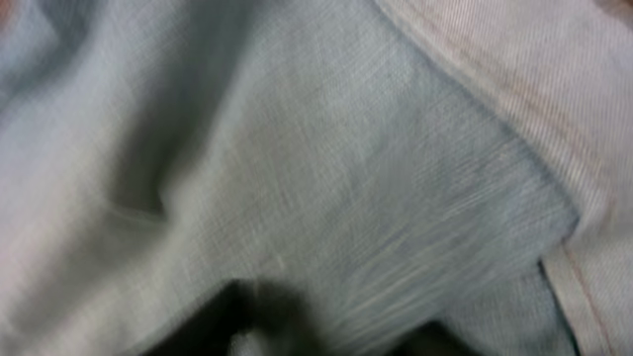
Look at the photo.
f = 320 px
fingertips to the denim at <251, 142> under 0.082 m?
Yep.

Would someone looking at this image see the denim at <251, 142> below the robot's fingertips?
Nope.

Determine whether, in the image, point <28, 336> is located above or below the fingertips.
Below.

